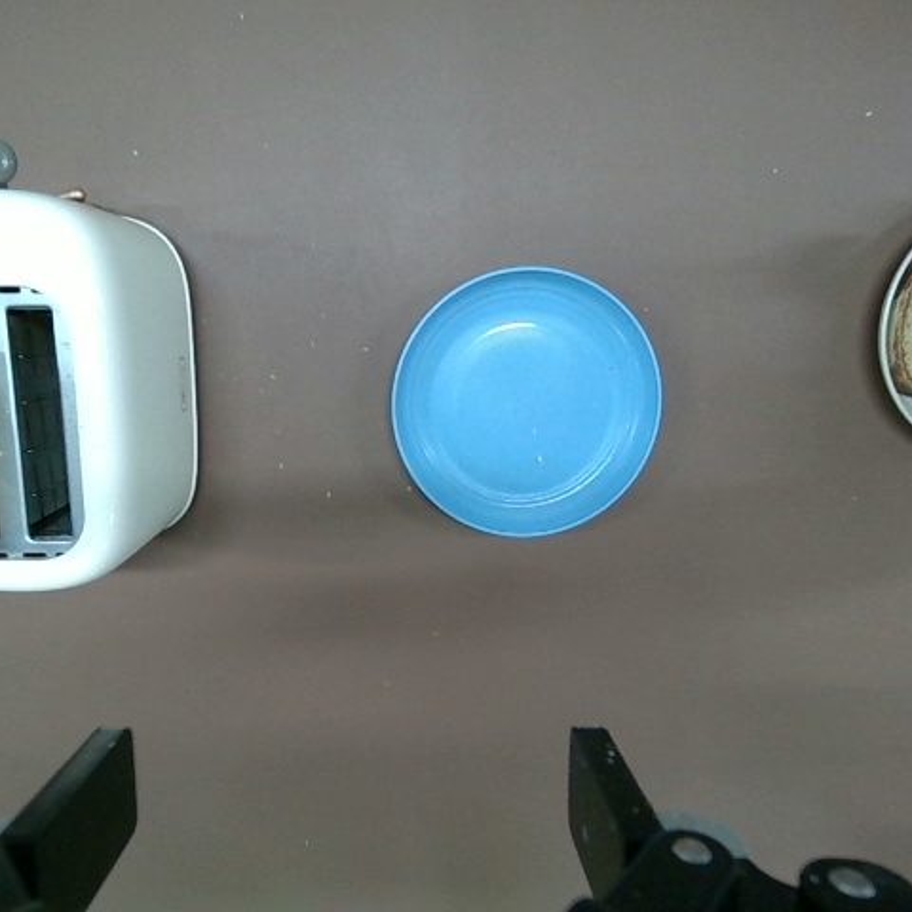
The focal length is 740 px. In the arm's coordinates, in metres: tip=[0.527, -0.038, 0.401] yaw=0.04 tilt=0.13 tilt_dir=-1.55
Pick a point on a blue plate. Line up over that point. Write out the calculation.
Blue plate: pixel (529, 379)
Spot straight below the gripper: (389, 430)
Offset right in the picture ≈ 0.105 m
Offset up in the picture ≈ 0.038 m
Picture right, in the arm's axes = (cos(yaw), sin(yaw)) = (cos(0.04), sin(0.04)) = (0.999, 0.040)
Picture up, in the arm's axes = (-sin(yaw), cos(yaw)) = (-0.040, 0.999)
Move = offset right × picture right + offset up × picture up = 0.105 × (0.999, 0.040) + 0.038 × (-0.040, 0.999) = (0.103, 0.042) m
Target = tip + move = (0.527, -0.038) + (0.103, 0.042) = (0.630, 0.004) m
Distance to move = √(0.103² + 0.042²) = 0.111 m
Lined up already (within 0.02 m)? 0.111 ≥ 0.02, so no
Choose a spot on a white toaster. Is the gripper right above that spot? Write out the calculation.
White toaster: pixel (67, 289)
Spot straight below the gripper: (389, 430)
Offset right in the picture ≈ -0.165 m
Offset up in the picture ≈ 0.105 m
Picture right, in the arm's axes = (cos(yaw), sin(yaw)) = (cos(0.04), sin(0.04)) = (0.999, 0.040)
Picture up, in the arm's axes = (-sin(yaw), cos(yaw)) = (-0.040, 0.999)
Move = offset right × picture right + offset up × picture up = -0.165 × (0.999, 0.040) + 0.105 × (-0.040, 0.999) = (-0.169, 0.098) m
Target = tip + move = (0.527, -0.038) + (-0.169, 0.098) = (0.358, 0.060) m
Distance to move = √((-0.169)² + 0.098²) = 0.195 m
Lined up (within 0.02 m)? 0.195 ≥ 0.02, so no
